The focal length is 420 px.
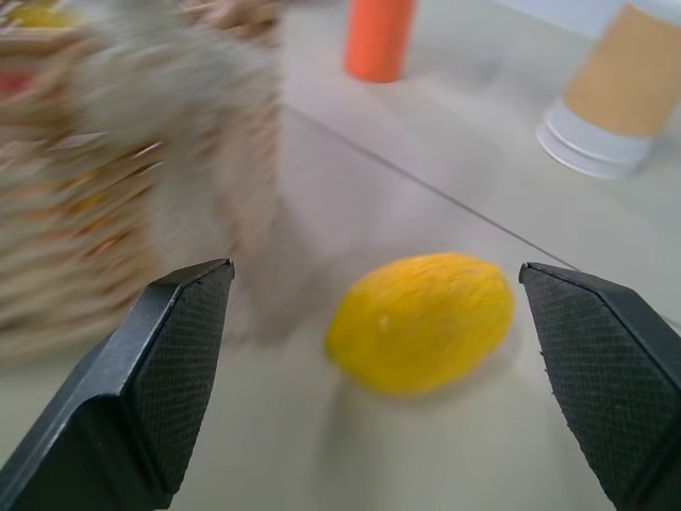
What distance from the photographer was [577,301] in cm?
7.9

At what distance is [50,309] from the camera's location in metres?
0.127

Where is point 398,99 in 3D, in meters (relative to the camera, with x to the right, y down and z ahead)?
(0.050, -0.123, 0.330)

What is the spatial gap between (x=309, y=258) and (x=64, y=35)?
0.134 meters

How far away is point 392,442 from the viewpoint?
14.6cm

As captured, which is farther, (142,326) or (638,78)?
(638,78)

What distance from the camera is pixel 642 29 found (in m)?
0.243

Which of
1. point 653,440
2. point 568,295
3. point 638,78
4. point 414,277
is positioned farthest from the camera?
point 638,78

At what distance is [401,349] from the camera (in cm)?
14.5

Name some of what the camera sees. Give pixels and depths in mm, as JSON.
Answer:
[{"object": "lemon", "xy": [420, 320], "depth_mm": 142}]

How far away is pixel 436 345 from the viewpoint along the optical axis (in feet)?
0.475

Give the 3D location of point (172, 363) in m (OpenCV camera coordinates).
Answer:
(-0.026, 0.018, 0.068)

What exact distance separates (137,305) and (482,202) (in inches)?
8.82

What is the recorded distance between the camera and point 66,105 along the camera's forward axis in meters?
0.086

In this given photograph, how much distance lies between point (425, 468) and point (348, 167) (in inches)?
6.79

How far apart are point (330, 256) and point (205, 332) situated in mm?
122

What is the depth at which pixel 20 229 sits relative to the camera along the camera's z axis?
10.3 centimetres

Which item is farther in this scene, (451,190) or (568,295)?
(451,190)
